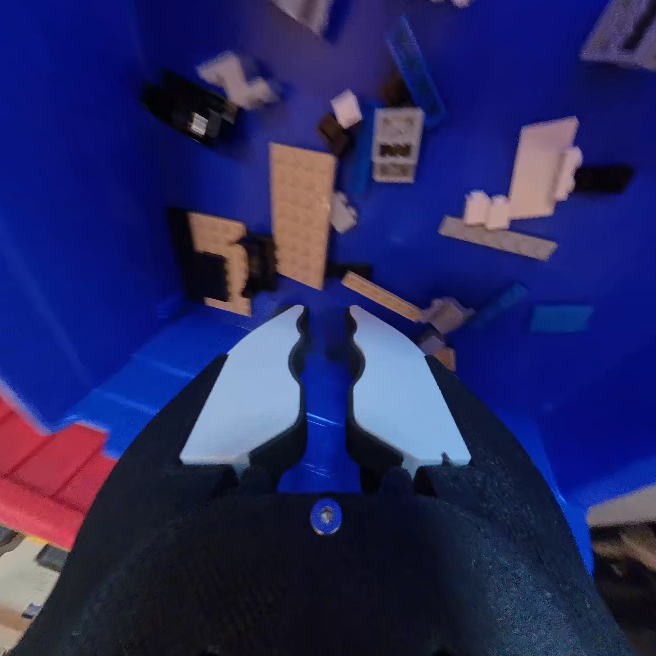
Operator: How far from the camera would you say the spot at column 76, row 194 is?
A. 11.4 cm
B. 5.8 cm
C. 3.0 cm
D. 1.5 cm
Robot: A
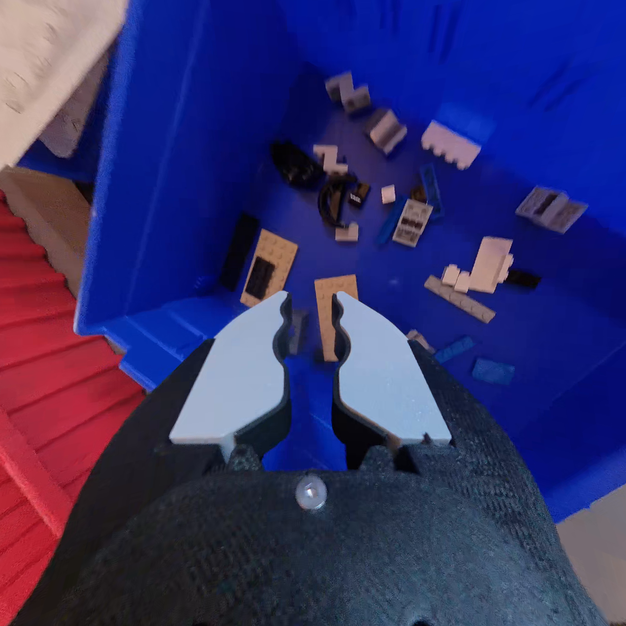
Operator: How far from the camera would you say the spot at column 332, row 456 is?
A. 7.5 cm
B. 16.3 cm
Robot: B
